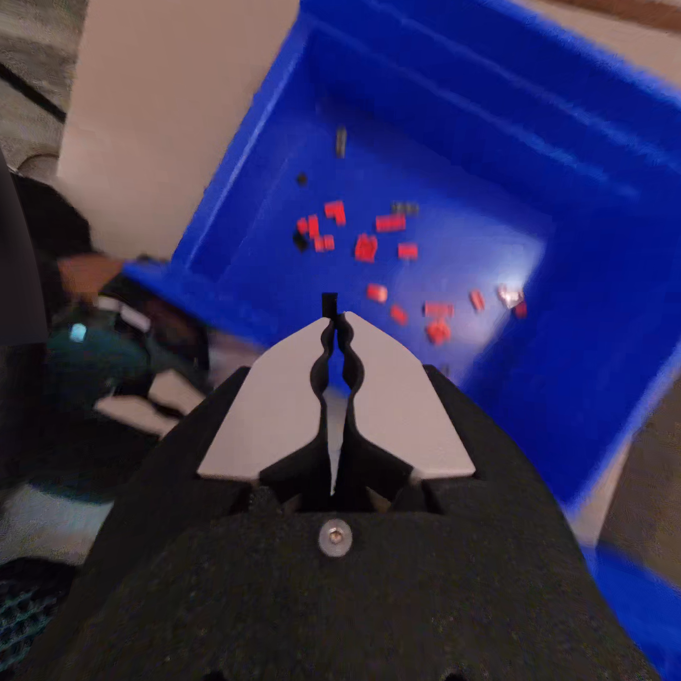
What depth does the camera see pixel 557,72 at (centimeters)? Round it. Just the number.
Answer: 15
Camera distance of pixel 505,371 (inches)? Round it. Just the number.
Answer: 10
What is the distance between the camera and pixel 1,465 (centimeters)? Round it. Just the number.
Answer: 10
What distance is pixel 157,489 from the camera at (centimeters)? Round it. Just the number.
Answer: 6
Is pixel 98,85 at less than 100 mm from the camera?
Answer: No
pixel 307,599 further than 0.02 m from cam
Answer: Yes
